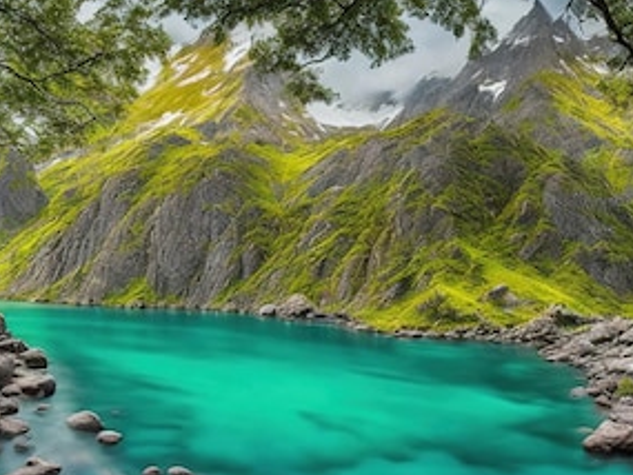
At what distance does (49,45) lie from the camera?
2514 centimetres

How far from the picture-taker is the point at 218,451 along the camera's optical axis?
2650cm

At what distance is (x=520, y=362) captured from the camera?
52.9 metres

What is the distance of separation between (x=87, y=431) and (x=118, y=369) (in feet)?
66.8

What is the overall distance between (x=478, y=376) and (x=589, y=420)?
1605 centimetres

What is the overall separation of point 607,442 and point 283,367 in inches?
1186

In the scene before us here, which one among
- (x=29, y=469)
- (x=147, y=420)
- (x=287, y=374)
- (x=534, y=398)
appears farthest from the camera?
(x=287, y=374)

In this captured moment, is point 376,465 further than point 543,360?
No

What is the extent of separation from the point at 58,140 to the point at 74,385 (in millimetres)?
16280

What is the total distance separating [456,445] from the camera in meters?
27.7

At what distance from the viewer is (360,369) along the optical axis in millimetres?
50814

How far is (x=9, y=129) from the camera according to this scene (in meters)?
28.3

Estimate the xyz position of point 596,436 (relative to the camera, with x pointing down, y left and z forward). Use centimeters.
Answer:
(764, -1068, 2564)

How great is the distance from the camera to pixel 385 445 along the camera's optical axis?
27.8 metres

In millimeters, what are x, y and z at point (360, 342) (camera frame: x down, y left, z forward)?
(10508, -4679, 70891)

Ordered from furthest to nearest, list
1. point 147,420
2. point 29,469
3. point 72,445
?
point 147,420
point 72,445
point 29,469

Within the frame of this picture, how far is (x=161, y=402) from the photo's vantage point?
3609cm

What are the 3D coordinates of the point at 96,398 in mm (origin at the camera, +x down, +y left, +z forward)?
(7690, 10121, 36352)

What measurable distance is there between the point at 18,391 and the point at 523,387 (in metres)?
26.5

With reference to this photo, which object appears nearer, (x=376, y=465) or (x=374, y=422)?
(x=376, y=465)

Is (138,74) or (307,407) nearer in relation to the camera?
(138,74)

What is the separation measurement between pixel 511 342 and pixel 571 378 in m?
22.8

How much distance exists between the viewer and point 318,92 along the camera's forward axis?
2192cm
